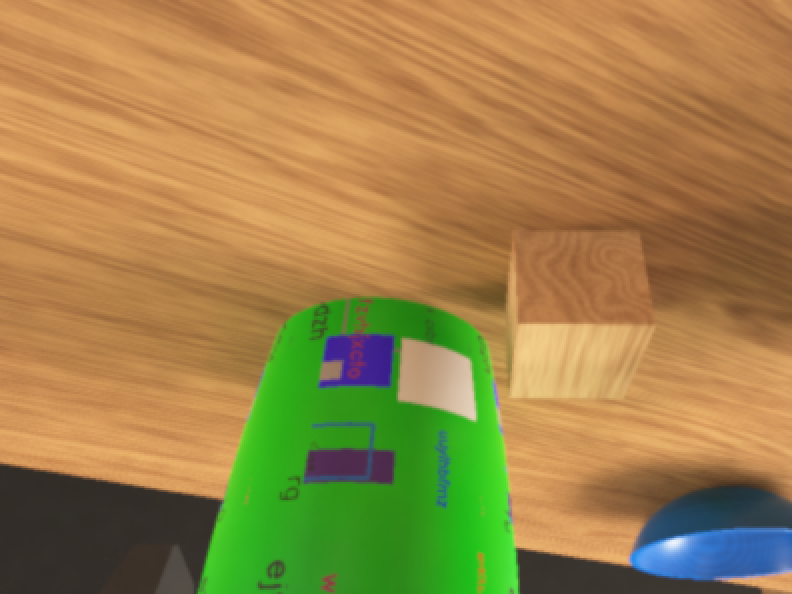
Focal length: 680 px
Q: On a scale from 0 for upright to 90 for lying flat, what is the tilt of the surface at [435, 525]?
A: 2°.
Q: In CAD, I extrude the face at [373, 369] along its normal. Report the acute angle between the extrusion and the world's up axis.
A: 84°.
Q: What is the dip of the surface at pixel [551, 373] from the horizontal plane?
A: 0°.
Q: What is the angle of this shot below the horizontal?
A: 33°.
